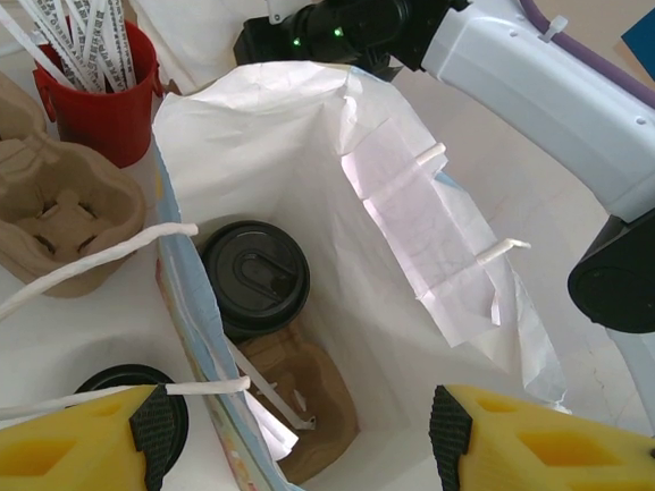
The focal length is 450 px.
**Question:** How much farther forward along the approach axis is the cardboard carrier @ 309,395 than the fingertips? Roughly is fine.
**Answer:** 9 inches.

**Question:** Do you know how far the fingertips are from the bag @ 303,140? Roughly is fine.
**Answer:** 9 inches.

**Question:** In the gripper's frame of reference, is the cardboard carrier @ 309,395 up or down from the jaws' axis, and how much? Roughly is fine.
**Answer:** 9 inches down.

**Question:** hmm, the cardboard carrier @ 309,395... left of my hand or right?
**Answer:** Right.

